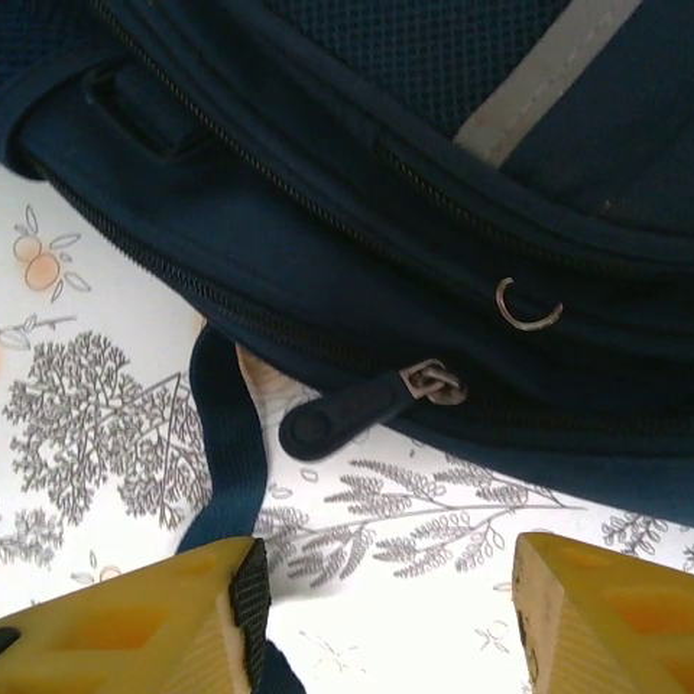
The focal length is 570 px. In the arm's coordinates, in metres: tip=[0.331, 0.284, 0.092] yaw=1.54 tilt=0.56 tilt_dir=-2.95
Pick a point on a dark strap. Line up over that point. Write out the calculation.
Dark strap: pixel (234, 444)
Spot straight below the gripper: (421, 493)
Offset right in the image ≈ -0.054 m
Offset up in the image ≈ 0.015 m
Image right, in the arm's axes = (cos(yaw), sin(yaw)) = (cos(1.54), sin(1.54)) = (0.031, 1.000)
Image up, in the arm's axes = (-sin(yaw), cos(yaw)) = (-1.000, 0.031)
Move = offset right * image right + offset up * image up = -0.054 * (0.031, 1.000) + 0.015 * (-1.000, 0.031) = (-0.017, -0.054) m
Target = tip + move = (0.331, 0.284) + (-0.017, -0.054) = (0.314, 0.230) m
Distance to move = sqrt((-0.017)^2 + (-0.054)^2) = 0.057 m
Lined up to begin with (within 0.02 m)? 0.057 >= 0.02, so no
